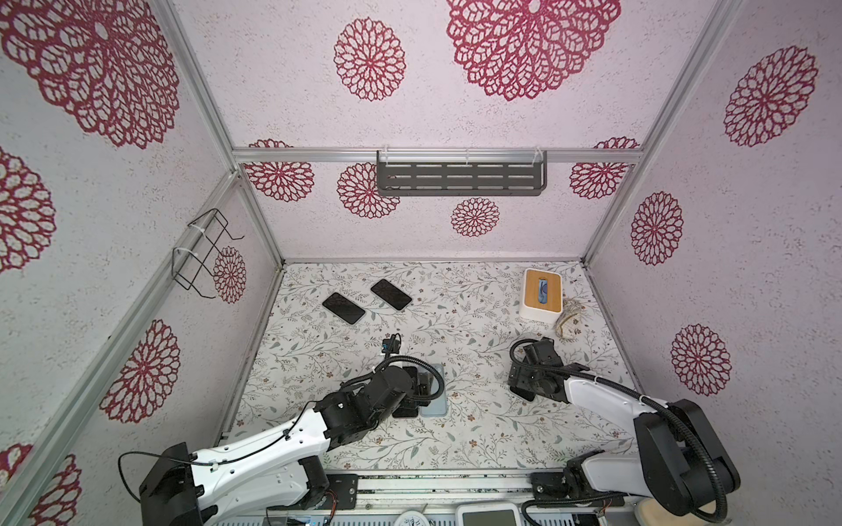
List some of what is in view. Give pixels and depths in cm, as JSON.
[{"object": "white wooden-top tissue box", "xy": [543, 290], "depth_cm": 110.5}]
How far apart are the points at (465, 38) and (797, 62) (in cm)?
61.8
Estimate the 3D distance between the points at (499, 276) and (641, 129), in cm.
58.8
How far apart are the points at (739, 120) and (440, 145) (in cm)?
66.6
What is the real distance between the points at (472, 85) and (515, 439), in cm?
90.4
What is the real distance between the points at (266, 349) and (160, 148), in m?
0.574
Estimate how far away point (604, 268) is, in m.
1.216
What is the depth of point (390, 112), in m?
0.867
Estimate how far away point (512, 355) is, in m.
0.791
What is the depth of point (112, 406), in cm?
59.6
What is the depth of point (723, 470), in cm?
43.3
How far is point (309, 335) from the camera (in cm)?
103.0
